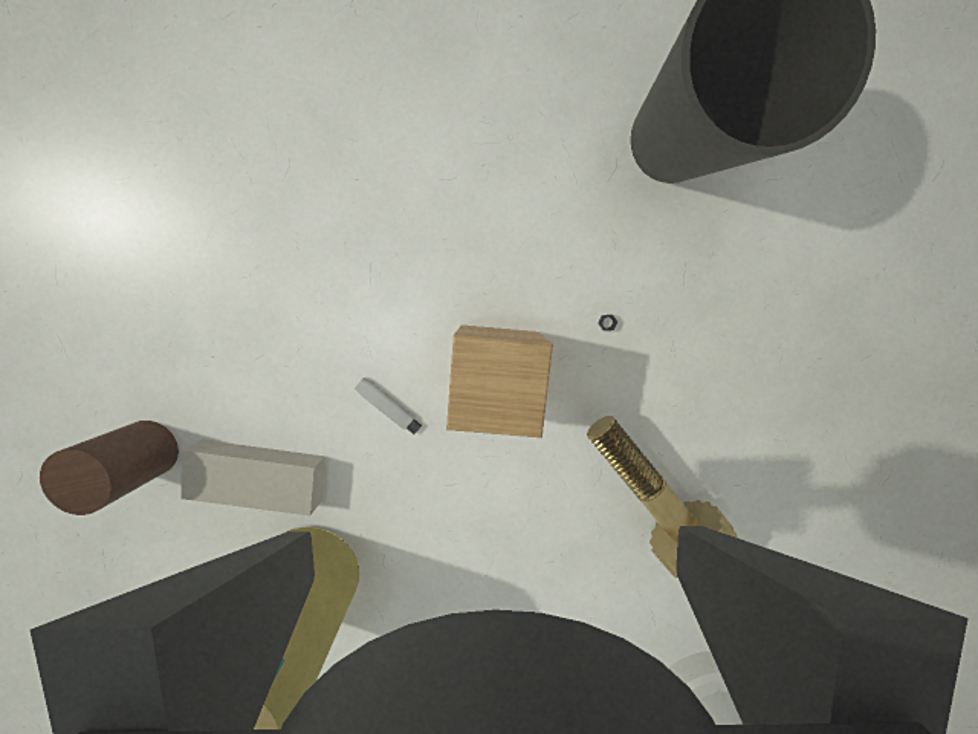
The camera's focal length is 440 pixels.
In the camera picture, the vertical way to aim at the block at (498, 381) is up.
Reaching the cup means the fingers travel 12.7 centimetres to the right, 16.8 centimetres up and 12.9 centimetres forward.
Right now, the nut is 18.5 centimetres from the gripper tips.
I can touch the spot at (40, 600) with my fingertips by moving 31.4 centimetres to the left, 14.4 centimetres down and 16.5 centimetres forward.
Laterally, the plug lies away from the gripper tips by 6.6 centimetres to the left.
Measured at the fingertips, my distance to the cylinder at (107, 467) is 23.7 centimetres.
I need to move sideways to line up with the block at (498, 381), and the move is 0.3 centimetres to the right.
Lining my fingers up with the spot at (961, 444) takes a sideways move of 30.6 centimetres to the right.
